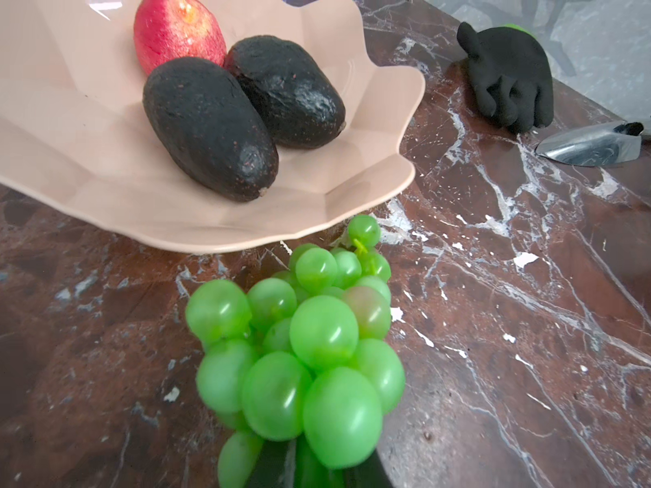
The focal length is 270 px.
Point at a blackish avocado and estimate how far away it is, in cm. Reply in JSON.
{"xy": [204, 119], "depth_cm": 14.1}
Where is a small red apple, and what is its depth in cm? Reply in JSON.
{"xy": [174, 26], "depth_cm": 16.6}
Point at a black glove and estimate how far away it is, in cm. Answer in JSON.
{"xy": [511, 80], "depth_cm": 33.6}
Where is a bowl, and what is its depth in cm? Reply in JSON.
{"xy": [47, 127], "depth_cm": 13.6}
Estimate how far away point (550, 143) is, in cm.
31.7
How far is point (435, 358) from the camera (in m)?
0.165
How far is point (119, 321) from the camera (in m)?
0.137
